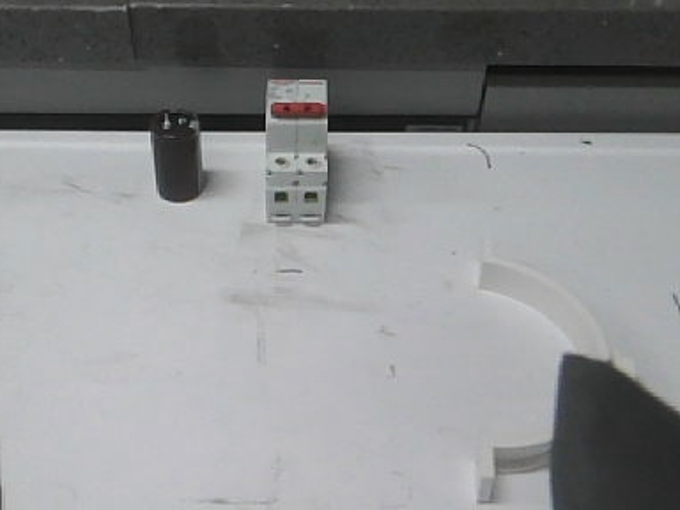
Prompt: Estimate the camera's range to the surface at (581, 197). A rough figure will do.
Response: 22 in

Prompt: Please tell me the depth of the surface at (551, 385) as seen from the camera. A rough figure will do.
Response: 18 in

Prompt: Could you estimate how far the surface at (96, 32) is from the camera? A rough figure will do.
Response: 21 in

Prompt: What's the z-distance of the surface at (571, 52) from the camera? A rough figure will do.
Response: 21 in

